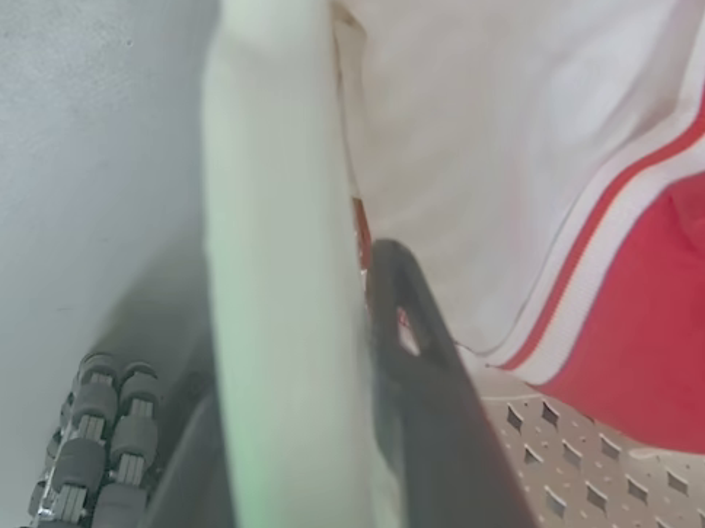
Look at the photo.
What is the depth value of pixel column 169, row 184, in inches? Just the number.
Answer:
15
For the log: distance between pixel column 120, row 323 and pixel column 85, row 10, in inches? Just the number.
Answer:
7
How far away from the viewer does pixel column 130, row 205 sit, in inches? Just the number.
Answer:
15
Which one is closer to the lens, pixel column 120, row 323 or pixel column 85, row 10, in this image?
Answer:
pixel column 85, row 10
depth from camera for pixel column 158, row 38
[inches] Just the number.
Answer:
14
